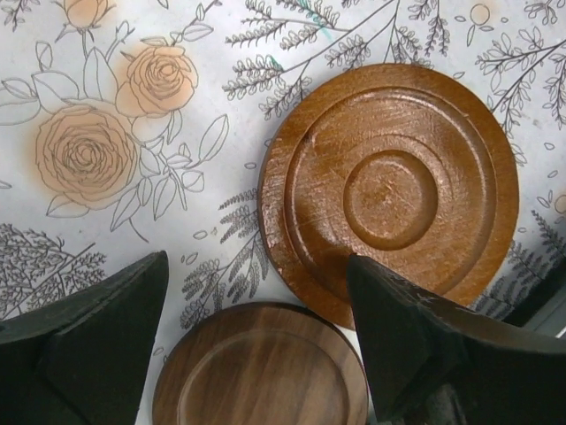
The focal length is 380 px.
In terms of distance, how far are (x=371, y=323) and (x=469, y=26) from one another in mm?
136

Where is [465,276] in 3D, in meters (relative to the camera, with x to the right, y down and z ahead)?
(0.077, 0.027, 0.164)

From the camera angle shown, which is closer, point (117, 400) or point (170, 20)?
point (117, 400)

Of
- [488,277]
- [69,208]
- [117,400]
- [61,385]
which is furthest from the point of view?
[488,277]

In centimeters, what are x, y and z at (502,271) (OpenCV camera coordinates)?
(10.0, 2.7, 17.8)

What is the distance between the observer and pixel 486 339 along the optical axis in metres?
0.07

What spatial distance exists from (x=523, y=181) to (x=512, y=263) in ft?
0.12

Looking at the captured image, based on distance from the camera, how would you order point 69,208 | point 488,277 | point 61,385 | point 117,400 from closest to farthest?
point 61,385 → point 117,400 → point 69,208 → point 488,277

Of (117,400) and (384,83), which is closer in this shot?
(117,400)

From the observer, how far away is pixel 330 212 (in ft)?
0.51

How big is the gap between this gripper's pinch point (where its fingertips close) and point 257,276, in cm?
1.1

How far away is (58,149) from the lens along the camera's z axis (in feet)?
0.46

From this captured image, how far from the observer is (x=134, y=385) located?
0.11 meters

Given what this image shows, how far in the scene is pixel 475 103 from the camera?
159mm

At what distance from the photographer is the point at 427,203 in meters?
0.16

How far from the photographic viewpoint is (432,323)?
8.1 centimetres

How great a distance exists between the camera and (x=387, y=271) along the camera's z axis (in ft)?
0.40

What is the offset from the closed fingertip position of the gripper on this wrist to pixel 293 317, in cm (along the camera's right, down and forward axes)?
(1.4, 2.2, 0.6)

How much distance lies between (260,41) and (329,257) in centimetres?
9.1

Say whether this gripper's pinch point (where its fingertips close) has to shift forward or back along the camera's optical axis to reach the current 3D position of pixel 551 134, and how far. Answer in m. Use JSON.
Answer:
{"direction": "forward", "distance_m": 0.030}

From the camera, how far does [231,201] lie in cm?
15.4

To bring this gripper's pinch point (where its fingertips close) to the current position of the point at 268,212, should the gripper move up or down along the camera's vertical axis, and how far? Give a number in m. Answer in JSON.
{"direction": "up", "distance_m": 0.020}

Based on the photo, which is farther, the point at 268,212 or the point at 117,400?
the point at 268,212

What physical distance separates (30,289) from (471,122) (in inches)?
7.43

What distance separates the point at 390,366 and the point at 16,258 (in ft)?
0.46

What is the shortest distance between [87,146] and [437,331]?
135mm

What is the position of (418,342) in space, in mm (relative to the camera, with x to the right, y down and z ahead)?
(30, 28, 84)
